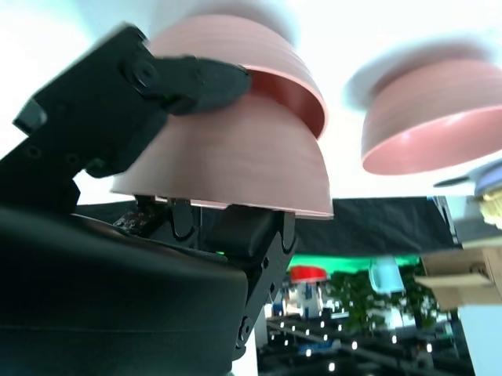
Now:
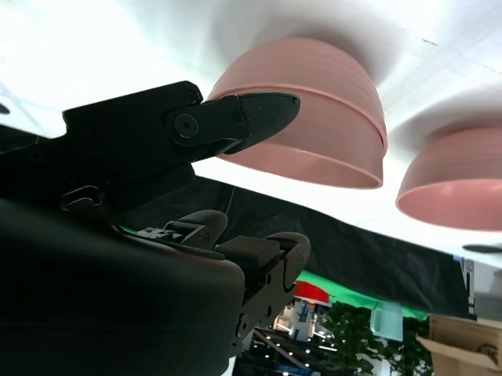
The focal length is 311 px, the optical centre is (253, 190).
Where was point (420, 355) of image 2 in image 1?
[422, 292]
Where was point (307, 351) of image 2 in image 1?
[322, 324]
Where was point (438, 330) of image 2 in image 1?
[432, 266]
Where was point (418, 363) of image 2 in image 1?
[422, 299]
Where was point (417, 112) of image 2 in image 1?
[354, 69]
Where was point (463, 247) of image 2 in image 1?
[434, 185]
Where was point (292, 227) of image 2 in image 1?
hidden
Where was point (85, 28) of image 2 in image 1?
out of view
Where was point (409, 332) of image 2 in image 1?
[406, 275]
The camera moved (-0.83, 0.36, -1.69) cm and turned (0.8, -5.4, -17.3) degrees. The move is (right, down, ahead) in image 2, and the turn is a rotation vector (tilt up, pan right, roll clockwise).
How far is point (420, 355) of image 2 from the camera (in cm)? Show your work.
In image 1: (422, 292)
Lens distortion: small
Corrected for the turn = (422, 292) rotated by (-0.8, 5.4, 17.3) degrees = (421, 355)
Parallax in x = 421 − 420 = 1 px, too small to triangulate
Depth by eye ≈ 350.0 cm
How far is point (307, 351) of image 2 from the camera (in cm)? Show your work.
In image 1: (322, 324)
Lens distortion: small
Corrected for the turn = (322, 324) rotated by (-0.8, 5.4, 17.3) degrees = (308, 351)
Parallax in x = 308 − 307 = 1 px, too small to triangulate
Depth by eye ≈ 635.1 cm
